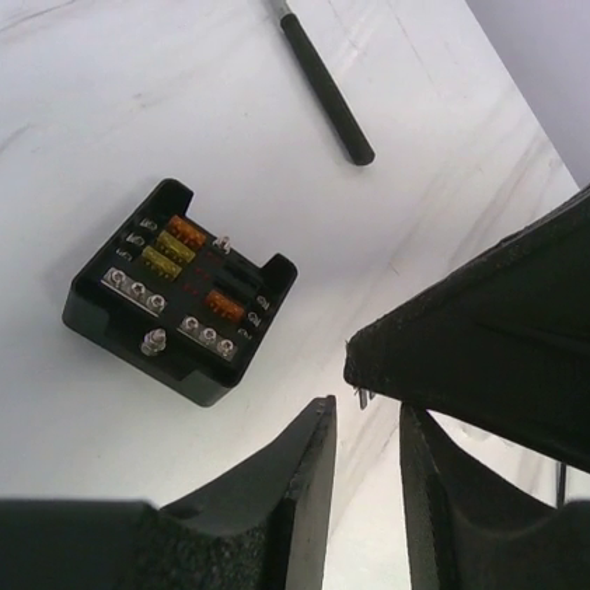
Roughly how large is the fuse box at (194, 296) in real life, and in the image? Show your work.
True size ≈ 8.5 cm
Endpoints: (106, 244), (262, 337)
Apparent size = √((262 - 106)² + (337 - 244)²) = 182 px
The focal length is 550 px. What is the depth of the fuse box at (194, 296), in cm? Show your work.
Depth = focal length · true size / apparent size = 550 · 8.5 / 182 = 25.7 cm
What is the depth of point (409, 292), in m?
0.403
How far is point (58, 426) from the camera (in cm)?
23.9
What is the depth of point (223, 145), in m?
0.358
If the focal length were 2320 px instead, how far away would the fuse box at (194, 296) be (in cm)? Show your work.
Depth = focal length · true size / apparent size = 2320 · 8.5 / 182 = 108.4 cm
